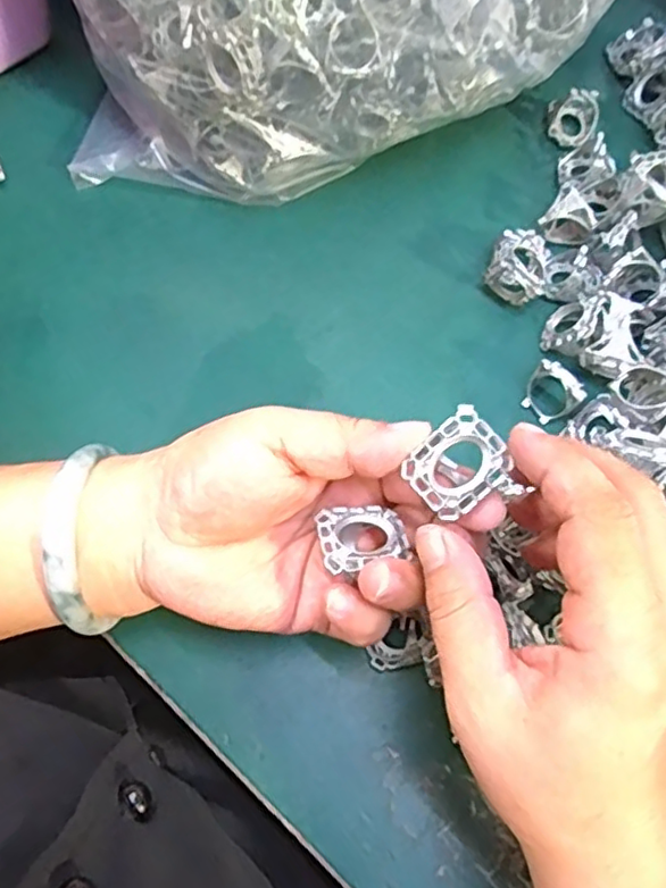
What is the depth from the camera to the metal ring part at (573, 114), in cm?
37.5
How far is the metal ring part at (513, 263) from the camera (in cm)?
33.9
